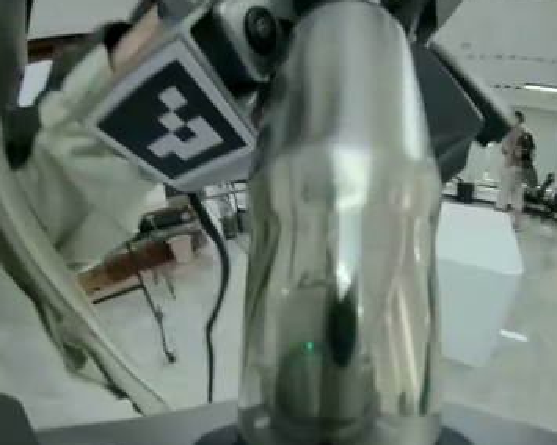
What's the depth of the point at (458,365) in this frame, in centimeters? Leave out the unit.

78.7

What's the depth of the point at (173,342) in this frame, in centimeters? Leave out the unit.

136.4

what is distance of the point at (529,348) to the camera
Measure in centimeters. Leave out the unit.

70.5

If you measured straight from the point at (509,242) to the point at (458,365) with a ruler, what would you get, in centimeters? Leave out the unit.

74.2

Is the point at (171,323) farther from the camera than the point at (485,401), or is it the other way around?

point at (171,323)

Is the point at (509,242) nearer to the point the photo was taken from than the point at (185,248)? Reply YES or NO.

YES.

How much is the distance from the point at (185,248) to the point at (171,323), in centimeters? Leave out the unit.

125.3

